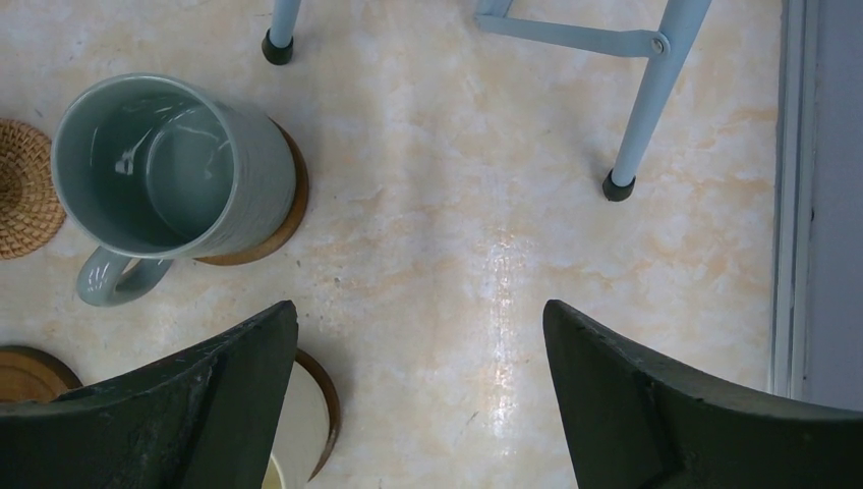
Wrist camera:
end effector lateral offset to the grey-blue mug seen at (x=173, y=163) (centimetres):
left 16.6
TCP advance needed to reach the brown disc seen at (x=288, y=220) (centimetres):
12.6
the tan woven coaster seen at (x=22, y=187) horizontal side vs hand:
left
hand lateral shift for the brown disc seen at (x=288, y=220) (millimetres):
left 93
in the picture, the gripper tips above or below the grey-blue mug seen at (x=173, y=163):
below
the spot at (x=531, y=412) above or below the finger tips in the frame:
below
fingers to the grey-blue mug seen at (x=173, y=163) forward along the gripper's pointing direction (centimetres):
14.8
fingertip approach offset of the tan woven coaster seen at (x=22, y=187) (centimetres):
14.5
